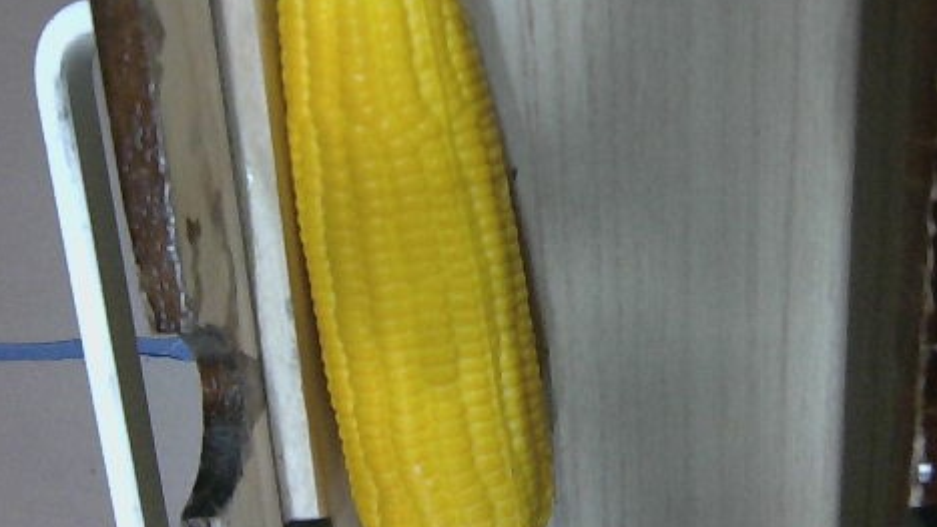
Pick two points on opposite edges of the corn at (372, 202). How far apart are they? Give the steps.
Real size ≈ 4.1 cm
Opposite edges: (299, 216), (507, 179)
Size in the image = √((507 − 299)² + (216 − 179)²) = 211 px
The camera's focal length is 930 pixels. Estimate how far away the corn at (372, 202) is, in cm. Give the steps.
Distance from the camera = focal length × real size ÷ size in the image = 930 × 4.1 ÷ 211 = 18.1 cm
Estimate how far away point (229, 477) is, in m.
0.191
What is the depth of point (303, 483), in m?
0.193
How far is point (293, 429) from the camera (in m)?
0.190
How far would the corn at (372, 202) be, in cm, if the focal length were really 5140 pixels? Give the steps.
Distance from the camera = focal length × real size ÷ size in the image = 5140 × 4.1 ÷ 211 = 99.9 cm
